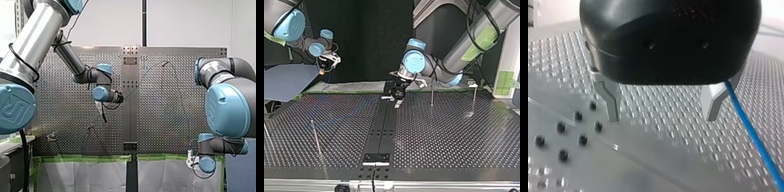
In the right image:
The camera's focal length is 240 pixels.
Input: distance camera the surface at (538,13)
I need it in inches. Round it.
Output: 68 in
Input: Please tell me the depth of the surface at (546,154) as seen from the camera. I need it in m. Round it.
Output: 0.23 m
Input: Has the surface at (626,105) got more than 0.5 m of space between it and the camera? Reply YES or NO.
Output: NO
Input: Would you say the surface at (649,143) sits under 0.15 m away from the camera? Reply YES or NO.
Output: NO
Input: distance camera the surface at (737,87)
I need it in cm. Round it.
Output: 53 cm
